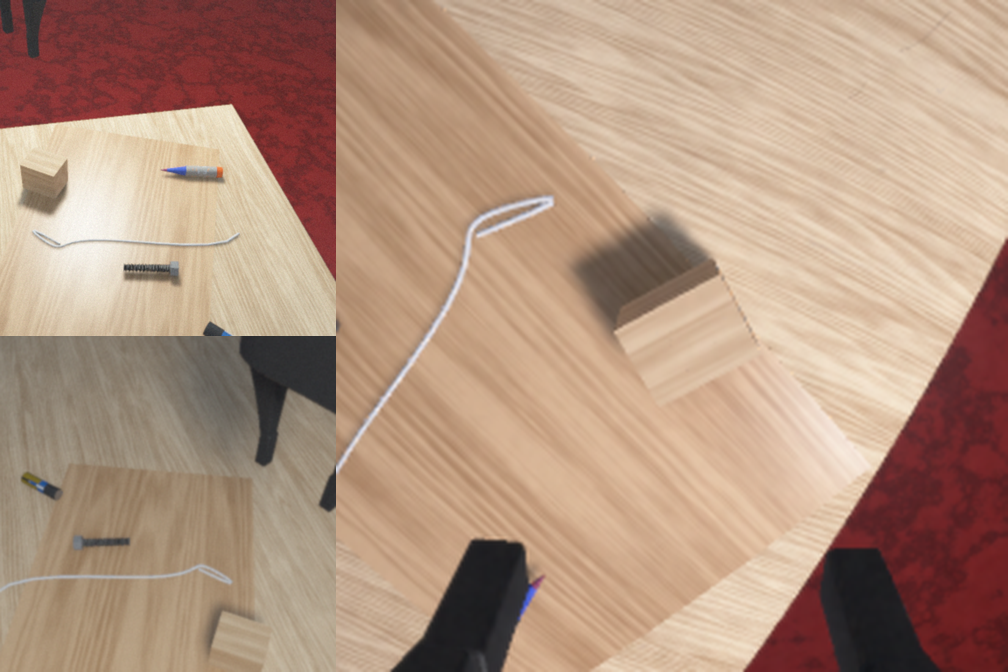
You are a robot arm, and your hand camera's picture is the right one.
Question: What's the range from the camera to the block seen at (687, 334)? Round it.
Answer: The camera is 31 cm from the block seen at (687, 334).

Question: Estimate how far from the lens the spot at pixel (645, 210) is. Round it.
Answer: I'd estimate 35 cm.

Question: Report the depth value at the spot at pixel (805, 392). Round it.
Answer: It's about 37 cm away.

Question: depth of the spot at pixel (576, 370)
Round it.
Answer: Its depth is about 37 cm.

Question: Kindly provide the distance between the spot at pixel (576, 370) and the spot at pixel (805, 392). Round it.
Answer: Estimated: 13 cm.

